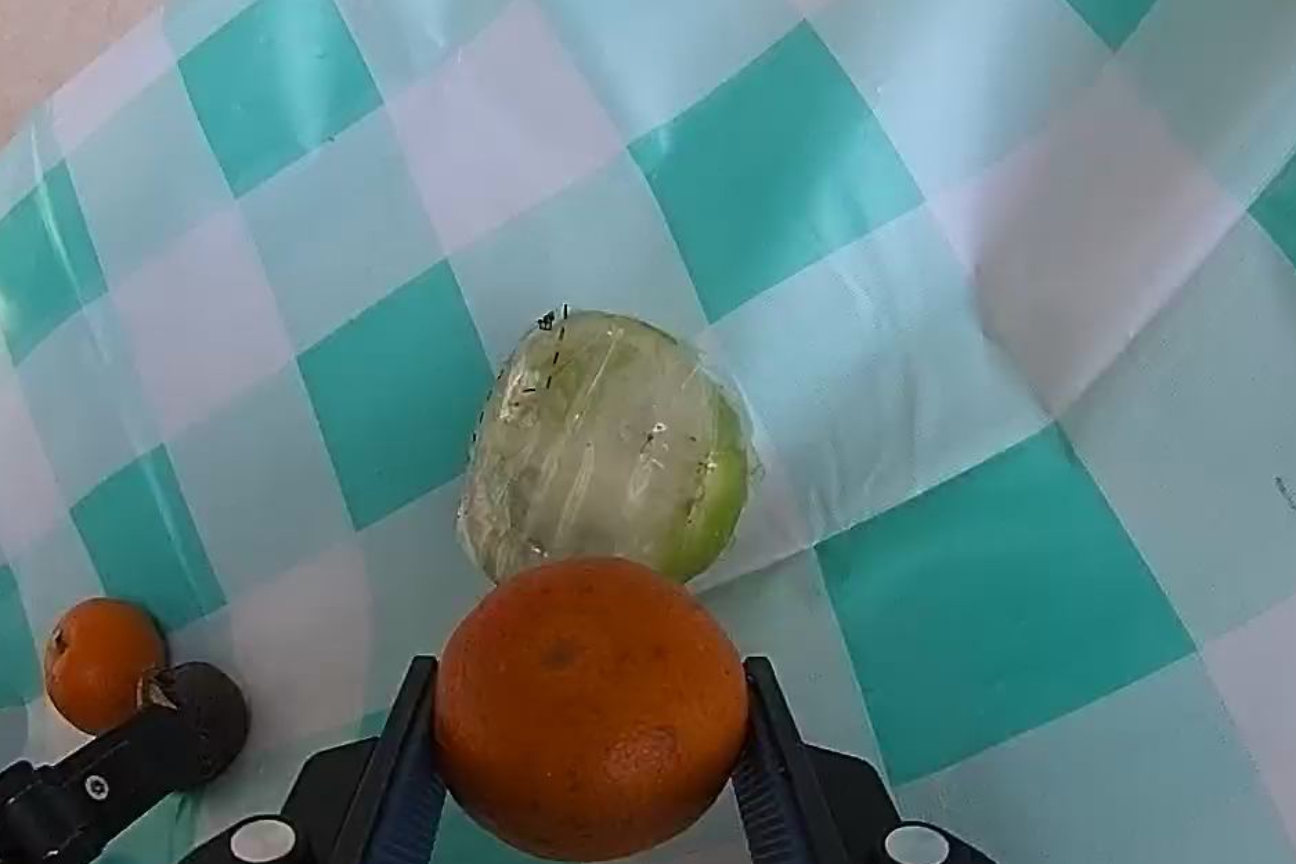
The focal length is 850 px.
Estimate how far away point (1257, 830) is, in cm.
8.8
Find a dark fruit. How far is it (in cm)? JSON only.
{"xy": [206, 711], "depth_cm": 20.4}
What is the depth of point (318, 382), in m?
0.238
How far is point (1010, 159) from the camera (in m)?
0.160
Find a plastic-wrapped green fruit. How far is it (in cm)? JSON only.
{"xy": [607, 448], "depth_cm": 16.0}
